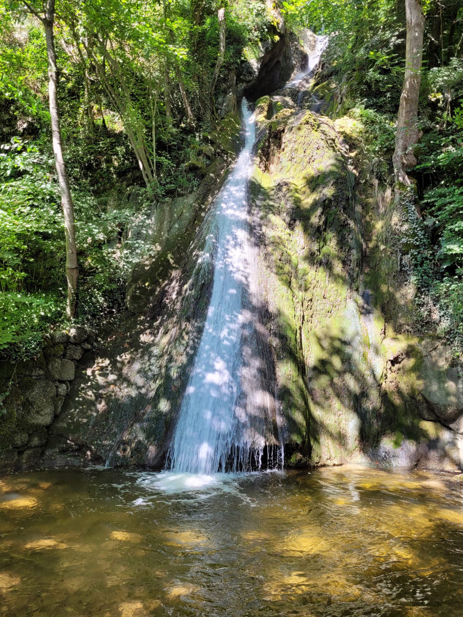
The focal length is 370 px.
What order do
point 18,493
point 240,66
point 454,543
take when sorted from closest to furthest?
point 454,543, point 18,493, point 240,66

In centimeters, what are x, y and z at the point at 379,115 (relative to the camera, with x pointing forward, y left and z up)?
(965, -385, 505)

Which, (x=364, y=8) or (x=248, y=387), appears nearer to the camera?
(x=248, y=387)

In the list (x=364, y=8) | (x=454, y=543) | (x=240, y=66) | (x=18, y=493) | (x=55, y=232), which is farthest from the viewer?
(x=240, y=66)

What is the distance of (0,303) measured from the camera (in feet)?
21.1

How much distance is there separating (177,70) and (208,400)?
10496mm

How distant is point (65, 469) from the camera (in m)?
6.36

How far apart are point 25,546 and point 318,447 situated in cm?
451

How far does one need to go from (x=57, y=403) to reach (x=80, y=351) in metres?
1.12

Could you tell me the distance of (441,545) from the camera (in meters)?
3.86

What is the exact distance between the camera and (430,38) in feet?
33.2

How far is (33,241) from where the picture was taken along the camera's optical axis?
793 cm

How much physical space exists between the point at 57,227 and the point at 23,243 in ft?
2.44

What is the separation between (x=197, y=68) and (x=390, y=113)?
732 centimetres

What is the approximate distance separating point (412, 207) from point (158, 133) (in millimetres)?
7779

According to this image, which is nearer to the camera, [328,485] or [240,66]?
[328,485]

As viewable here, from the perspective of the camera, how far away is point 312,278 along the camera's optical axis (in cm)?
776

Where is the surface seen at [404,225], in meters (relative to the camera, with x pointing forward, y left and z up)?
(7.94, -3.72, 1.79)

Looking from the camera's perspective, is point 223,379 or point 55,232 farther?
point 55,232

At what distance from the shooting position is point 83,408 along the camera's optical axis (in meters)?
7.13

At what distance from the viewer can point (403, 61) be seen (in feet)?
31.8

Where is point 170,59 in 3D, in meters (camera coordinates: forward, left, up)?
(10.05, 1.67, 6.77)

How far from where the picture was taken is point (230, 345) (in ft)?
22.7
